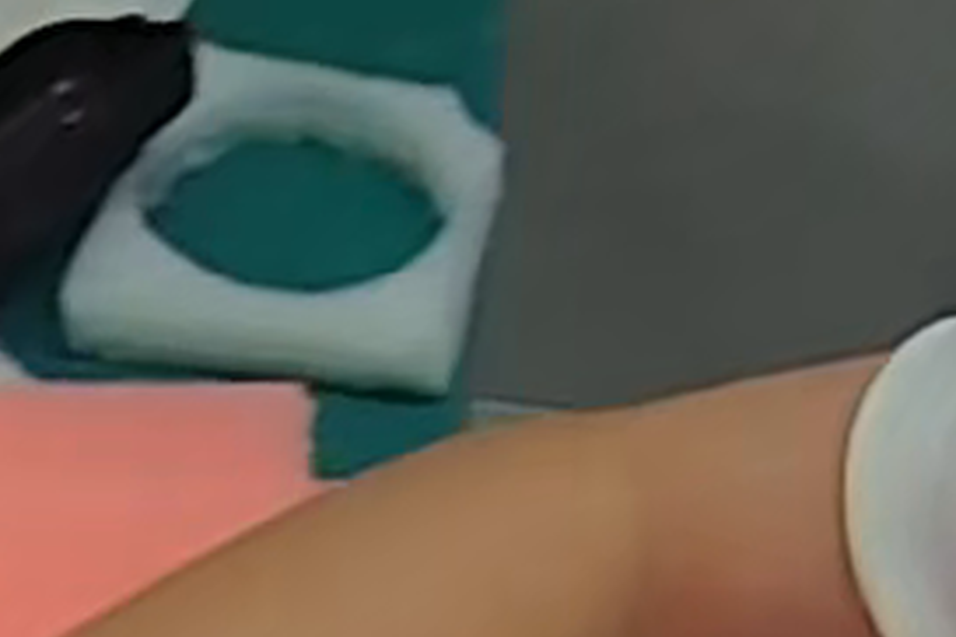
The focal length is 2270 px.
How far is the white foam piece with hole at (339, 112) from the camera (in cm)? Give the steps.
Endpoints: (72, 254), (469, 327)
Actual size ≈ 9.9 cm
Size in the image = sqrt((469 - 72)^2 + (327 - 254)^2) = 404 px
Distance = focal length * actual size / size in the image = 2270 * 9.9 / 404 = 55.6 cm
